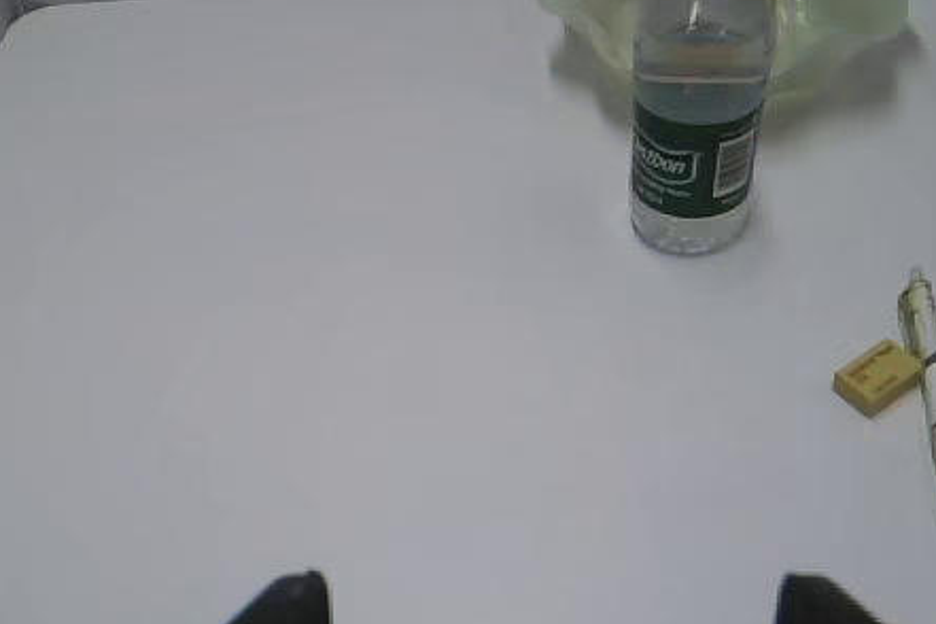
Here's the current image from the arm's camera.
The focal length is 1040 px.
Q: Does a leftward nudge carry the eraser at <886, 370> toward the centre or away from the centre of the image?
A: Toward the centre.
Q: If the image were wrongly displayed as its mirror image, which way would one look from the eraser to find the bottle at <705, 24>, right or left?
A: Right.
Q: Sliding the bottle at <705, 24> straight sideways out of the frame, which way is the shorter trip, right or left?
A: Right.
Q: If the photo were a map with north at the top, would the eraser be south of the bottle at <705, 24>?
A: Yes.
